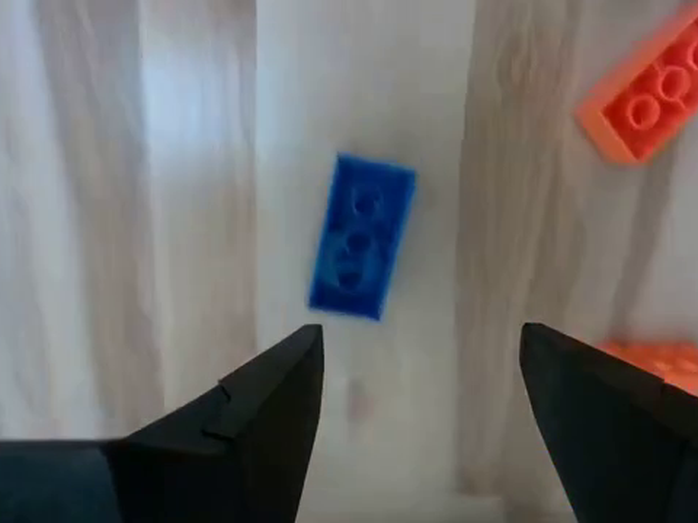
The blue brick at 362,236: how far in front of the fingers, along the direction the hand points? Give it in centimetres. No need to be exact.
9 cm forward.
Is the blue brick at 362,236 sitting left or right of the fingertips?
Left, no doubt.
